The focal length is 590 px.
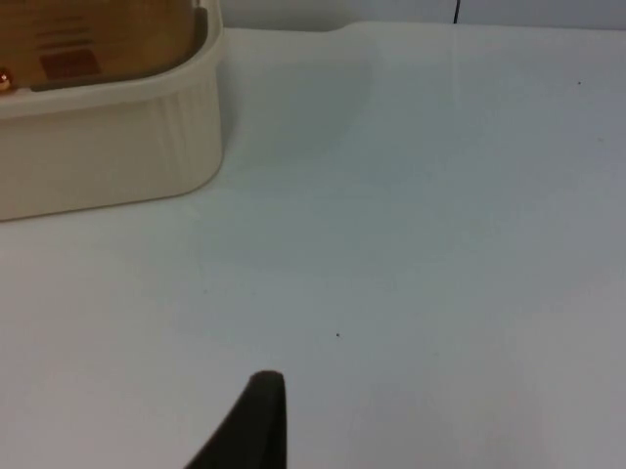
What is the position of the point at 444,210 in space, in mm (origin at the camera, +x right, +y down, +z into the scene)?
(118, -36, 530)

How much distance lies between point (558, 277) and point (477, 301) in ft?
0.234

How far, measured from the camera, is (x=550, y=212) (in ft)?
1.727

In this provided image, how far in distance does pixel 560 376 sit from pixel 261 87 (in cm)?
42.3

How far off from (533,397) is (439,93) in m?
0.355

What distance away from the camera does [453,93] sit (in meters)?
0.643

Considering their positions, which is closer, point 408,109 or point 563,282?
point 563,282

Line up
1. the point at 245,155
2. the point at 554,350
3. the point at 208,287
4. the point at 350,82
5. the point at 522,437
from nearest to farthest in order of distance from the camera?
the point at 522,437
the point at 554,350
the point at 208,287
the point at 245,155
the point at 350,82

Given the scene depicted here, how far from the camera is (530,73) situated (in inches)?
26.13

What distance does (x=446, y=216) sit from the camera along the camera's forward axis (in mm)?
526

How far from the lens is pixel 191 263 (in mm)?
496

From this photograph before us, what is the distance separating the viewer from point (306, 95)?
25.38 inches

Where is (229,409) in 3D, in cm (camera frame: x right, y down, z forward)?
(-5.7, 10.9, 41.1)

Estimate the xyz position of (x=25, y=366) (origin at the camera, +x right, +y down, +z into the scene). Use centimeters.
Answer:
(-20.7, 8.4, 43.6)

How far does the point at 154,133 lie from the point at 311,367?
22.2 cm

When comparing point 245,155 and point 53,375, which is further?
point 245,155

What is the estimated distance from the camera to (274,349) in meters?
0.441

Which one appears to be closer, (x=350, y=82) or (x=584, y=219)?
(x=584, y=219)

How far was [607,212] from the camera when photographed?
0.525 metres

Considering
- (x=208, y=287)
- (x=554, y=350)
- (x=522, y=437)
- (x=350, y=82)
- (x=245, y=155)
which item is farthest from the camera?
(x=350, y=82)

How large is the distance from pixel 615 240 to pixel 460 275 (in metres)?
0.139

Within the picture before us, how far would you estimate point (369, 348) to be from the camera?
0.441 m

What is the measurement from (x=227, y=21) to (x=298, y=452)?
567 millimetres
